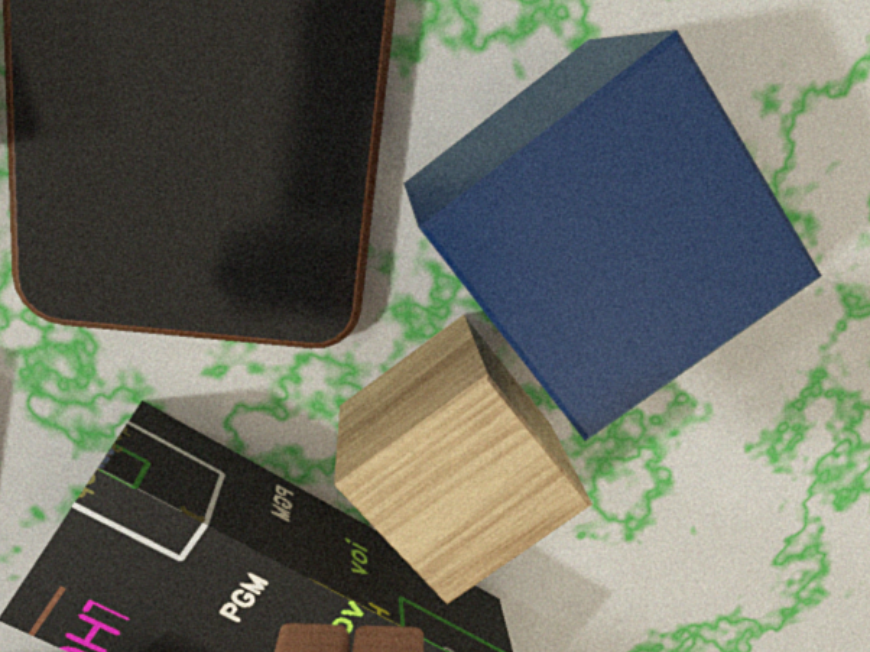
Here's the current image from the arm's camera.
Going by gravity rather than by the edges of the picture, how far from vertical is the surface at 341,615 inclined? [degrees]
90

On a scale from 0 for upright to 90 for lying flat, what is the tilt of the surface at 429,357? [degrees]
0

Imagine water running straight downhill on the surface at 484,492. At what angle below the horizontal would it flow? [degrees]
0

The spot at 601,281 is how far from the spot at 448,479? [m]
0.05

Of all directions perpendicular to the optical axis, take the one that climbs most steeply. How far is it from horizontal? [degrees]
20

